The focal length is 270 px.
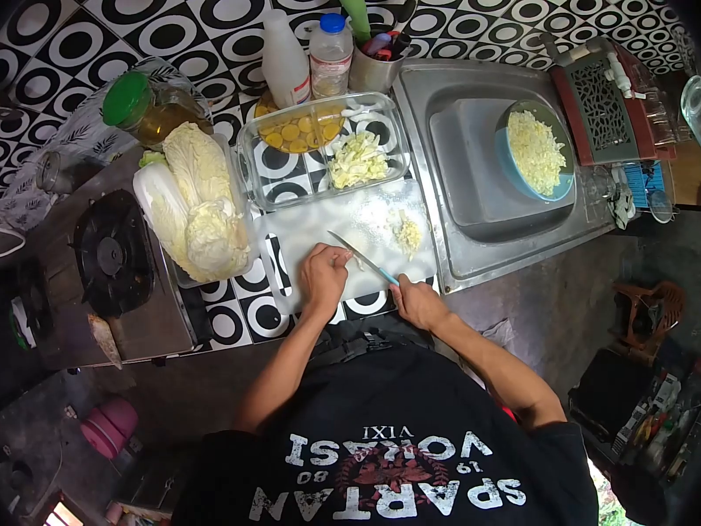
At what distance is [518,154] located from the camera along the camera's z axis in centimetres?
41.7

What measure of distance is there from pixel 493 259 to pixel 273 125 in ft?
1.732

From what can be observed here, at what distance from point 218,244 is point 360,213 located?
27.1cm

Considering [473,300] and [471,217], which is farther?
[473,300]

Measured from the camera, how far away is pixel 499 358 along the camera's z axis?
350 mm

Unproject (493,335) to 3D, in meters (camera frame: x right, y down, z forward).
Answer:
(0.873, 0.440, 1.436)

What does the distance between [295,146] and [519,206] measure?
0.476 meters

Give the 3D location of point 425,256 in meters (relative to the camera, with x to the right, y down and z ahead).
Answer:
(0.148, -0.013, 0.521)

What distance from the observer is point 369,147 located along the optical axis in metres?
0.460

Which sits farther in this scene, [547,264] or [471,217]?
[547,264]

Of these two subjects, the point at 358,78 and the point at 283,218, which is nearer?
the point at 358,78

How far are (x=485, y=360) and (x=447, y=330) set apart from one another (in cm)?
8.8

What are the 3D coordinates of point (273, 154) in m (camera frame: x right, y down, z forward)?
(-0.145, -0.206, 0.470)

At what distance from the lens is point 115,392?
1.227 m

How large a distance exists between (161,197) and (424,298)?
0.452m

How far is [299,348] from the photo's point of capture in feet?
1.277

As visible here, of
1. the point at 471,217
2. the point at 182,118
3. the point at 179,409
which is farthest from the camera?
the point at 179,409

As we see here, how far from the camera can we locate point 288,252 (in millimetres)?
500

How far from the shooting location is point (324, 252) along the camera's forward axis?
456mm

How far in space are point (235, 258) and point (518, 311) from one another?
5.597ft

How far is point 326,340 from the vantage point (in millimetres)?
463

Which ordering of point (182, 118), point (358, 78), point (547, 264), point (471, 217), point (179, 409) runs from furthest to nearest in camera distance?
point (547, 264) > point (179, 409) > point (471, 217) > point (358, 78) > point (182, 118)

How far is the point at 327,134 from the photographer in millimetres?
471
